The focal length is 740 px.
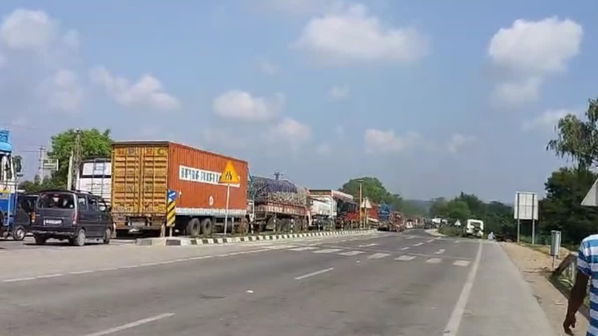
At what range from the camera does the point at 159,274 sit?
635 inches

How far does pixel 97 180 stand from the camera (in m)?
33.2

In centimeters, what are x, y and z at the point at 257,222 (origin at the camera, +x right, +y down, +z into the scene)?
(-248, 331, 4453)

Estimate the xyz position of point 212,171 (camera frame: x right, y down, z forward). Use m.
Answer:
(-4.28, 0.20, 36.34)

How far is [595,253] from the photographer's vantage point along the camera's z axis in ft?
15.8

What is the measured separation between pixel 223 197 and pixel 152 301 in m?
26.1

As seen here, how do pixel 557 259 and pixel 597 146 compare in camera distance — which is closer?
pixel 557 259

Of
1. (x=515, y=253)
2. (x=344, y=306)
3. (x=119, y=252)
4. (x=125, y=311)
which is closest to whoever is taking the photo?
(x=125, y=311)

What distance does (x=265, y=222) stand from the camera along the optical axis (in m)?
45.2

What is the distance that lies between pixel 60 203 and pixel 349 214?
152 ft

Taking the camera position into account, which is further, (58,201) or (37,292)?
(58,201)

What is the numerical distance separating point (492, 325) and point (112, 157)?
939 inches

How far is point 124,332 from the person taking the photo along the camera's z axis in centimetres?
870

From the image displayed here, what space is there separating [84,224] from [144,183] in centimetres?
643

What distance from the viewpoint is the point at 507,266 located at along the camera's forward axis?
86.3ft

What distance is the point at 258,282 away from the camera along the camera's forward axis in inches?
606

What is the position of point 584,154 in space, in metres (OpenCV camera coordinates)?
(16.98, -0.83, 43.88)

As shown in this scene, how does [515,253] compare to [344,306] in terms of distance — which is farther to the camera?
[515,253]

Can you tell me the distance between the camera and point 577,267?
507 centimetres

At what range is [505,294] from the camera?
52.2 feet

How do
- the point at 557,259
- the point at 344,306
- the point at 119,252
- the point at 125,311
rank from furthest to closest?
the point at 557,259
the point at 119,252
the point at 344,306
the point at 125,311

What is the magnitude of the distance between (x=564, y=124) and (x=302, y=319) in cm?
3775

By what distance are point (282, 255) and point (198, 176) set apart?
34.3ft
